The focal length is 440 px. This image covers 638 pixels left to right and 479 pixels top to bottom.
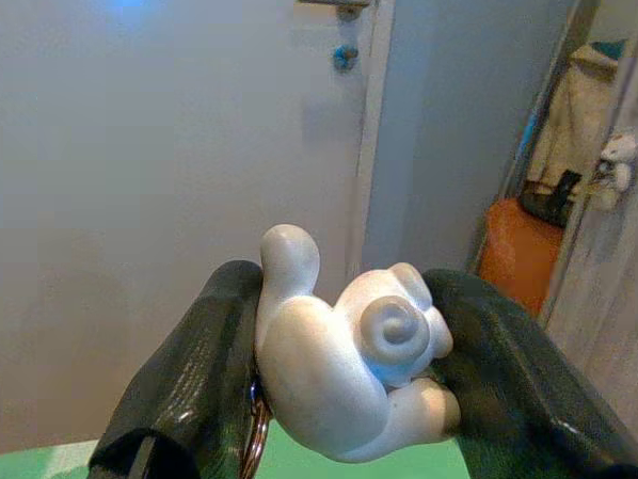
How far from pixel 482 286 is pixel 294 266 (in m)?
0.036

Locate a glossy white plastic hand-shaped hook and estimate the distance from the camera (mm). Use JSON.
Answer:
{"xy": [343, 369], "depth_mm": 71}

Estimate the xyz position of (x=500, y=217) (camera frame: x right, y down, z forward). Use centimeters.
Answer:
(39.0, -4.8, 94.3)

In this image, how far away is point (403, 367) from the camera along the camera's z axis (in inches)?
2.94

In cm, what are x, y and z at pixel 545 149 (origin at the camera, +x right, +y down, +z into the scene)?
(50.5, -19.9, 97.9)

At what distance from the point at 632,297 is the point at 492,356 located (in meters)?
0.745

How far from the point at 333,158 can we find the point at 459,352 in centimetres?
77.6

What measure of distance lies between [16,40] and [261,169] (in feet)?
1.286

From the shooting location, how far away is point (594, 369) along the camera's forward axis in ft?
2.361

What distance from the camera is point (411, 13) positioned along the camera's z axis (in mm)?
799

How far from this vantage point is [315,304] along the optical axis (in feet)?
0.260

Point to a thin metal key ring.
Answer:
(254, 442)

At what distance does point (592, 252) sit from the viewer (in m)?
0.710

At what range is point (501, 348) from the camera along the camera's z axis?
0.068 meters

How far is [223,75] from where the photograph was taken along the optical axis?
0.705 m

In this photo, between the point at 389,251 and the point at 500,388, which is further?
the point at 389,251

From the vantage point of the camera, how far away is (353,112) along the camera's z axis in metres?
0.821

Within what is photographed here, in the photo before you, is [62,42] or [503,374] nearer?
[503,374]

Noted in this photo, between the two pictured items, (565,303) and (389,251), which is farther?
(389,251)
